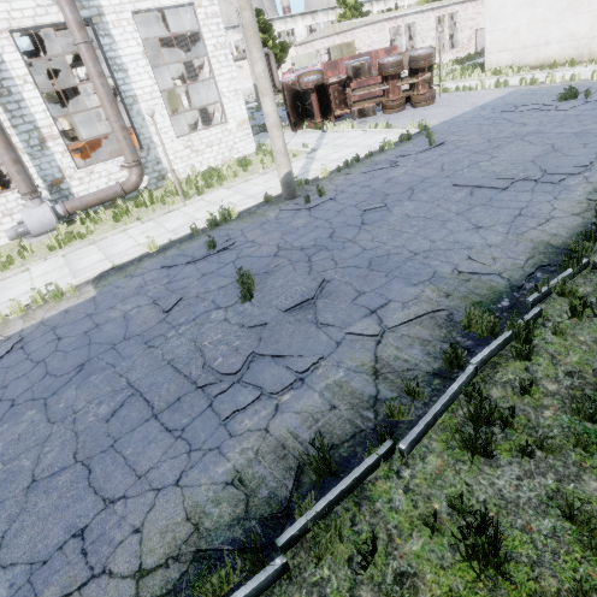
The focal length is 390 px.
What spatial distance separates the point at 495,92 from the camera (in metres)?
19.6

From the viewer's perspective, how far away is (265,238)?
32.6 ft

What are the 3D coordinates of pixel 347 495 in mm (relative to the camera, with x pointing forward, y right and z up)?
(4018, 489, -1942)

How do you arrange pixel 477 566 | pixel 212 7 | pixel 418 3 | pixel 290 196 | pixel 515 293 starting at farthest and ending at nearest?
pixel 418 3 > pixel 212 7 > pixel 290 196 > pixel 515 293 > pixel 477 566

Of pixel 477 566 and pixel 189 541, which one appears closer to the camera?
pixel 477 566

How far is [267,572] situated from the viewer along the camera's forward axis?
351cm

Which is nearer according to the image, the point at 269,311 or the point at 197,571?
the point at 197,571

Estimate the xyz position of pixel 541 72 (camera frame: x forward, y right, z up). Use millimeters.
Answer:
(21253, 14035, 13096)

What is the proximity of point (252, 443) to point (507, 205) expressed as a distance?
7499 mm

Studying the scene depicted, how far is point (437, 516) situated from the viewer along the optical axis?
370 centimetres

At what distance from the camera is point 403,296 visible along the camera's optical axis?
656 centimetres

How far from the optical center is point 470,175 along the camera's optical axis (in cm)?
1052

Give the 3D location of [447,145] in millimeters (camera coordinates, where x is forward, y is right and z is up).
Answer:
(13422, 5349, 5553)

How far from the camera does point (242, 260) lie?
914 centimetres

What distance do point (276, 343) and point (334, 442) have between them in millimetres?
2015

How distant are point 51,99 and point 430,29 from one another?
62.6 meters

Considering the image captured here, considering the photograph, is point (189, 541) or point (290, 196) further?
point (290, 196)

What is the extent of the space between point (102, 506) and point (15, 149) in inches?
563

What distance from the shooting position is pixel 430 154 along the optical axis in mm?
12896

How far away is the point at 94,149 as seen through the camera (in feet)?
59.8

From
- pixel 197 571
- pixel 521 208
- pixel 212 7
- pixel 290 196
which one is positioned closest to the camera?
pixel 197 571

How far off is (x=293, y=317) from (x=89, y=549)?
13.0ft

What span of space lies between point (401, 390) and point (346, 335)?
1.37 metres
